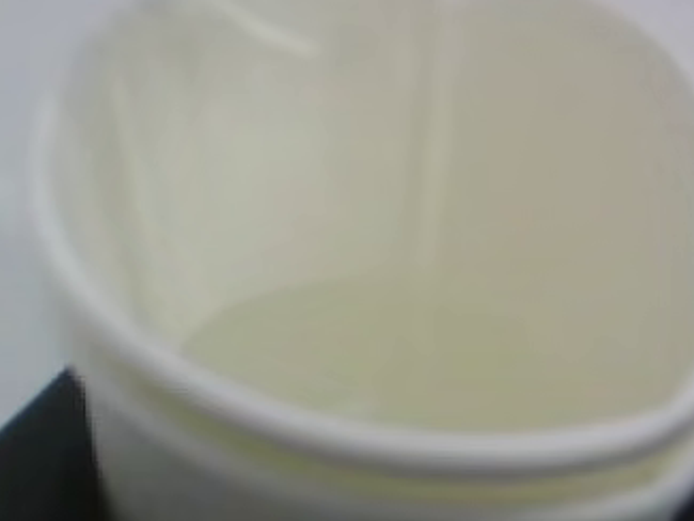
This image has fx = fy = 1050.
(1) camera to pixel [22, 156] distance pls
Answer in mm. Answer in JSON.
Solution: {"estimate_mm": 317}
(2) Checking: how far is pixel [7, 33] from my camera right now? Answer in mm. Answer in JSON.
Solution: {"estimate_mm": 371}
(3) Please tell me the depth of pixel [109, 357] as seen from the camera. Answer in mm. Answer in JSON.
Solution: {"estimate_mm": 111}
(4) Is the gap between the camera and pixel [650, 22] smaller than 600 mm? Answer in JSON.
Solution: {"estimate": true}
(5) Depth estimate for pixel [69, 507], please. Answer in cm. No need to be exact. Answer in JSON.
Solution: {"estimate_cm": 9}
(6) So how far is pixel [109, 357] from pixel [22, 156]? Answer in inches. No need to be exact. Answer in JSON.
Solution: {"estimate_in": 9}
